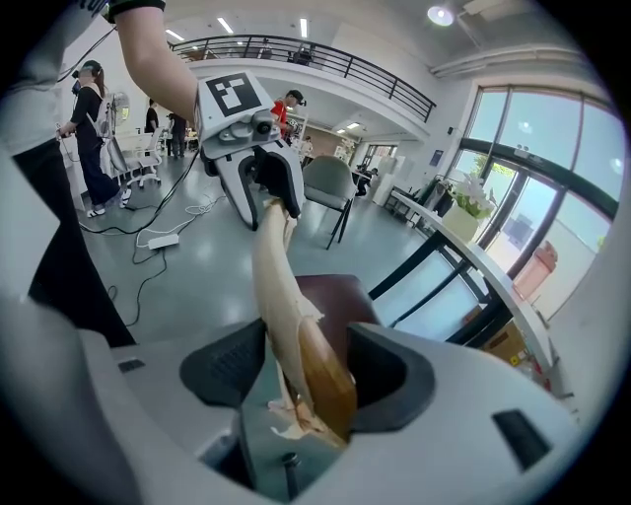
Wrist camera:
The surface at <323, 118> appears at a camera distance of 177.5 inches.
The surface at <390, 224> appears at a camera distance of 124.6 inches.
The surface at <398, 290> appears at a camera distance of 53.7 inches.
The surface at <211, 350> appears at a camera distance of 2.0 inches.
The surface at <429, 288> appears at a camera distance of 61.6 inches.
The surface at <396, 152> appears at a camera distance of 166.8 inches.
